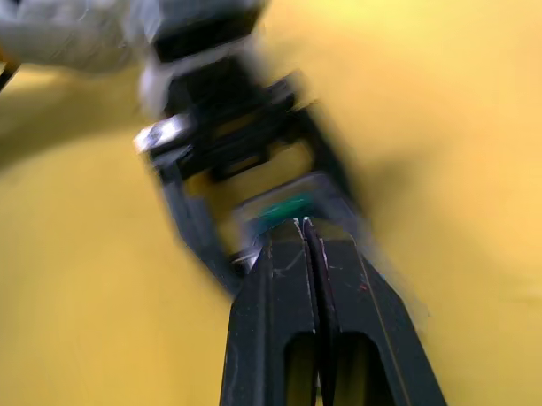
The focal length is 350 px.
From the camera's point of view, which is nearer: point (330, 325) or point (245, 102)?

Point (330, 325) is closer.

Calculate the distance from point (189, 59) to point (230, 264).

Close to 0.091 metres.

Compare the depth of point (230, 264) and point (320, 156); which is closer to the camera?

Point (230, 264) sits closer.

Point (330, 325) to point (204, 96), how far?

Around 0.121 metres.

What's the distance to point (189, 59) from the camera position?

Depth: 0.154 metres.

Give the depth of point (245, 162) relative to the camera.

Close to 0.175 metres.

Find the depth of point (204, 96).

0.153 metres from the camera.

